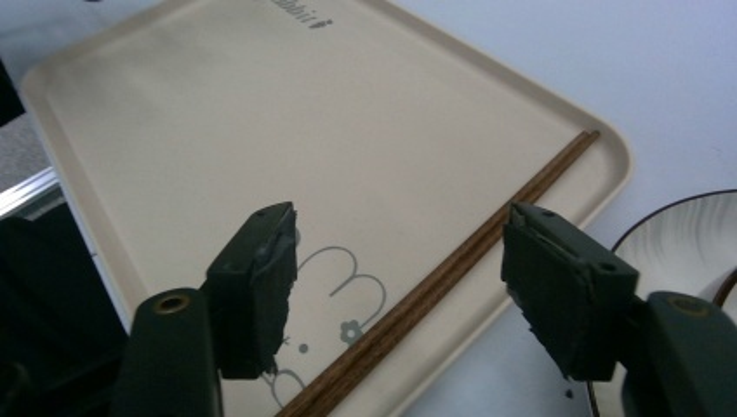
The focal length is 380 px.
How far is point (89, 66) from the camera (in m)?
0.313
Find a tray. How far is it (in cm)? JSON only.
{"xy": [237, 106], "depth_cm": 27.4}
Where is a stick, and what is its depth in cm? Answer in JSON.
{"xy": [331, 386], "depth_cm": 16.9}
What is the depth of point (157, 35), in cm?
32.9
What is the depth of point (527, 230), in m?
0.088
